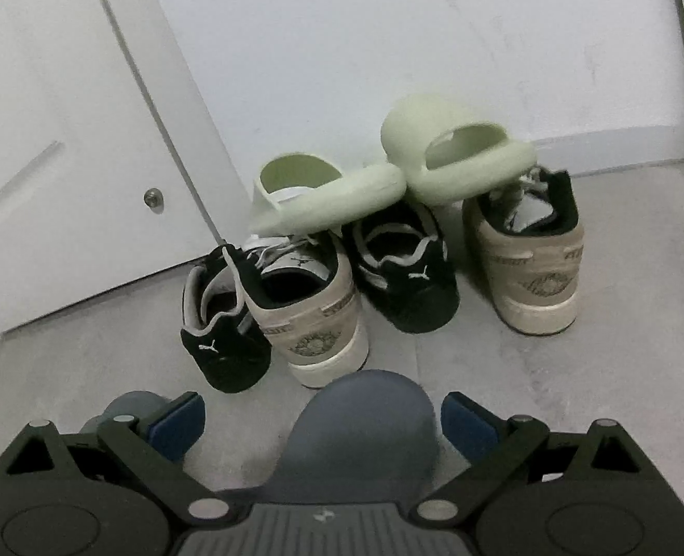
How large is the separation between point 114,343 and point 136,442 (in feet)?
1.747

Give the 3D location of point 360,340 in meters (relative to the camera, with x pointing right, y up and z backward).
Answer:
(0.016, -0.052, -0.323)

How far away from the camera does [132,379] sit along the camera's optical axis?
1.377ft

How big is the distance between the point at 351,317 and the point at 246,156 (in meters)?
0.313

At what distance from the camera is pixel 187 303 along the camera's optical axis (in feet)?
1.183

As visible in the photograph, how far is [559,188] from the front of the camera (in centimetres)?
29.2

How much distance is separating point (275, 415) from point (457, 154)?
26.2cm

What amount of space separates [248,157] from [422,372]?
0.373m

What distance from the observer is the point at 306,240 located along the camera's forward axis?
0.366m

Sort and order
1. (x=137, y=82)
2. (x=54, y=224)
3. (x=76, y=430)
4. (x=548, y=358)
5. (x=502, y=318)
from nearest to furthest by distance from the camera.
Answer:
(x=548, y=358) < (x=502, y=318) < (x=76, y=430) < (x=137, y=82) < (x=54, y=224)

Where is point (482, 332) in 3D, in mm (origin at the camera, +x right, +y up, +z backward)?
(121, -45, -314)

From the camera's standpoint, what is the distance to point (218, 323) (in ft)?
1.032

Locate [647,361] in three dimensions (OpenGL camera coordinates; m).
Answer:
(0.239, -0.059, -0.227)

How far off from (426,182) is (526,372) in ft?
0.534

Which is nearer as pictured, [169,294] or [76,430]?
[76,430]

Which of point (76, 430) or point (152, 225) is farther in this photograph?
point (152, 225)

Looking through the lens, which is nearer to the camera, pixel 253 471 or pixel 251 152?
pixel 253 471

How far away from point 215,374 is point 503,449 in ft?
0.989

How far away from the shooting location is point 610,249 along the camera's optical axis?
340 mm

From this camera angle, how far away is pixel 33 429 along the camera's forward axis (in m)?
0.066

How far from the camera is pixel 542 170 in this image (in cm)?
31.8

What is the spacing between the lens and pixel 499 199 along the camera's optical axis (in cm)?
31.3

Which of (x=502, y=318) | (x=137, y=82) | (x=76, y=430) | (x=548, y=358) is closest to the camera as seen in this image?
(x=548, y=358)
